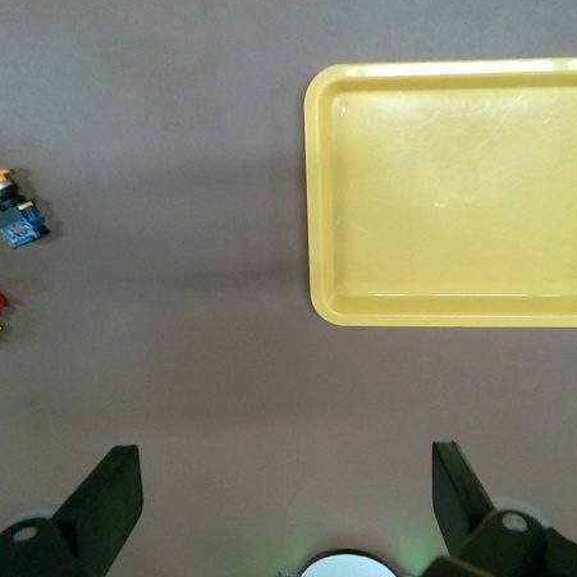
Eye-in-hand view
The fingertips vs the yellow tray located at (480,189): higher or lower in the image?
lower
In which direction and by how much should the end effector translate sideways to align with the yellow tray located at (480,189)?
right: 178 millimetres
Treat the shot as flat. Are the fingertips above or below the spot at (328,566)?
above
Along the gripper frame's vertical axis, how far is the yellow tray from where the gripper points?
up: 103 millimetres
